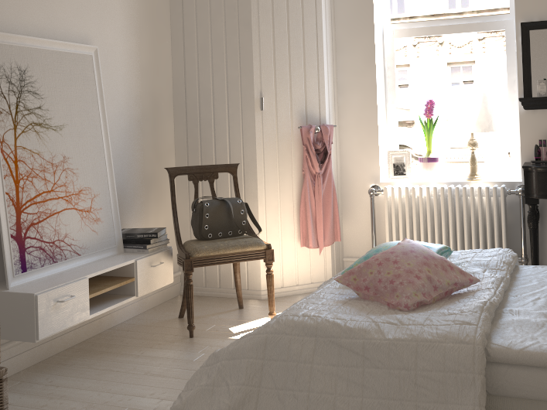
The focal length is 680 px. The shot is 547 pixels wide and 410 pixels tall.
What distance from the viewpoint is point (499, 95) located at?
4.65 m

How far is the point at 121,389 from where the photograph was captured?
10.3 feet

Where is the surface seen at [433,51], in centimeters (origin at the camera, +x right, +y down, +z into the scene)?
(115, -110, 478)

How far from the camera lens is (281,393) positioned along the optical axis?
215 centimetres

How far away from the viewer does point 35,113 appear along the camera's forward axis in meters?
3.34

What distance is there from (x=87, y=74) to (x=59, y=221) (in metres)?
0.84

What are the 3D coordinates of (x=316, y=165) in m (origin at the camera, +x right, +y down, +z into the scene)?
(0.28, -0.26, 4.52)

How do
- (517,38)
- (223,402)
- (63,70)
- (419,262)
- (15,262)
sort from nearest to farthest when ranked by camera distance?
(223,402), (419,262), (15,262), (63,70), (517,38)

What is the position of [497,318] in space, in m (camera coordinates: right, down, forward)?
(0.71, 0.36, 2.21)

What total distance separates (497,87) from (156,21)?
2.38 m

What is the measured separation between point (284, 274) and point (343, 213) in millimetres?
674

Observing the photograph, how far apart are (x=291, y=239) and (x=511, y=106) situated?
5.81 ft

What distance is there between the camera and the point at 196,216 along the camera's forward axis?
3.94 metres

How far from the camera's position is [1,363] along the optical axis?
331 centimetres

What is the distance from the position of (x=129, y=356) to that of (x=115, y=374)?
25cm

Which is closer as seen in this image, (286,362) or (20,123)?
(286,362)

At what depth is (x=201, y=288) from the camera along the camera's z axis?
4.71 metres

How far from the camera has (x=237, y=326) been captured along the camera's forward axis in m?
3.99

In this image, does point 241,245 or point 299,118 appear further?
point 299,118

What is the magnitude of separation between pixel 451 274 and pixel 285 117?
90.8 inches

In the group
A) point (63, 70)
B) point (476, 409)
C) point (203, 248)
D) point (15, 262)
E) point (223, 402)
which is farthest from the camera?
point (203, 248)

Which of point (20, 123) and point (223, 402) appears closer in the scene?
point (223, 402)

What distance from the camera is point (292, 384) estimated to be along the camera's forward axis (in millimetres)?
2142
